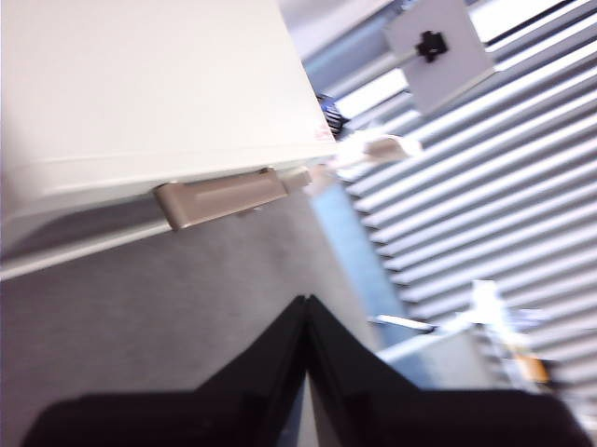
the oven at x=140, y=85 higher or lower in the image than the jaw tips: Higher.
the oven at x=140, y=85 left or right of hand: Left.
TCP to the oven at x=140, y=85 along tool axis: 0.138 metres.
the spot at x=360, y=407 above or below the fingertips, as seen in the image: Below.
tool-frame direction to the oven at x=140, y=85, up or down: Up.
